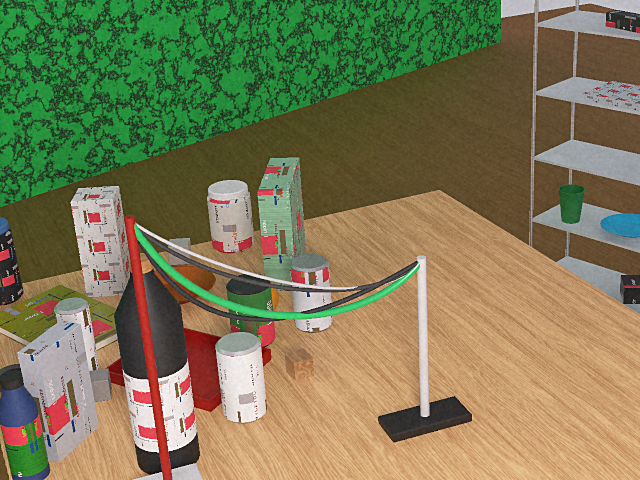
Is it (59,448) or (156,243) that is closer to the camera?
(156,243)

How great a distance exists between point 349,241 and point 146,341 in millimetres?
870

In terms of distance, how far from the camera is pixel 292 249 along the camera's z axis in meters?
1.866

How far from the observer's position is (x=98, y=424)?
5.015 ft

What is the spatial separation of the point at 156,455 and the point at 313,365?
1.057 feet

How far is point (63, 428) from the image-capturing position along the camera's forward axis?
145.1 cm

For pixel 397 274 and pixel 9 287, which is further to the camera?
pixel 9 287

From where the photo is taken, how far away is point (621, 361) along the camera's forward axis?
160.8 centimetres

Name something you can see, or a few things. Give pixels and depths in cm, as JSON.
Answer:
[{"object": "bottle", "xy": [166, 373], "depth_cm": 134.9}, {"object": "can", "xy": [241, 377], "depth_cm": 147.8}]

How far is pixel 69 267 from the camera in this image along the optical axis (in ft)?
12.397

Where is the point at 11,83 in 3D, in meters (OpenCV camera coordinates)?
(-1.287, -0.653, 4.278)

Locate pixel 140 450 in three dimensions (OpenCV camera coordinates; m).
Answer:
(-0.246, 0.289, 1.407)

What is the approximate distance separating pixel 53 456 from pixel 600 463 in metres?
0.757

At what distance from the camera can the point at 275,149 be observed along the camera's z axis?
4864 millimetres

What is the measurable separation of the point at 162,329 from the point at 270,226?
557 mm

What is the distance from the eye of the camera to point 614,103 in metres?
3.017

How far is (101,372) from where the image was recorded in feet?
5.257

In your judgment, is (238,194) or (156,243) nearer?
(156,243)
